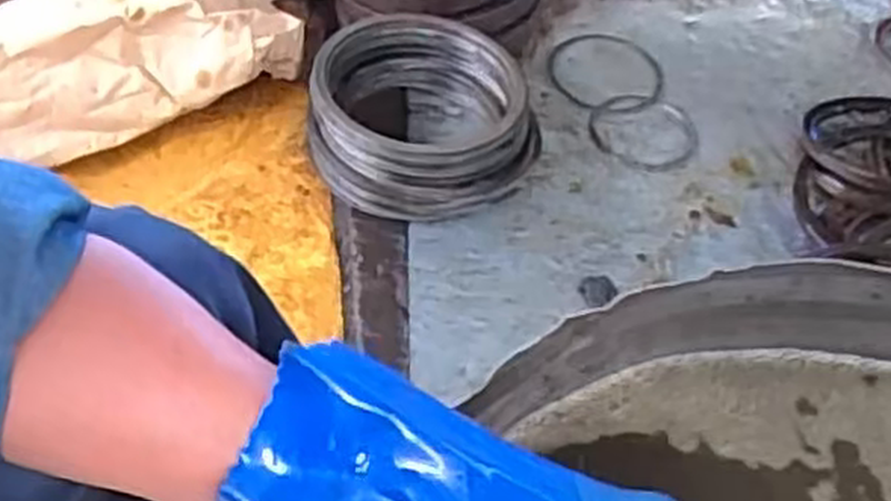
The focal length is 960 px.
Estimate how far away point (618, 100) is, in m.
1.09
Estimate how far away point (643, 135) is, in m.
1.04
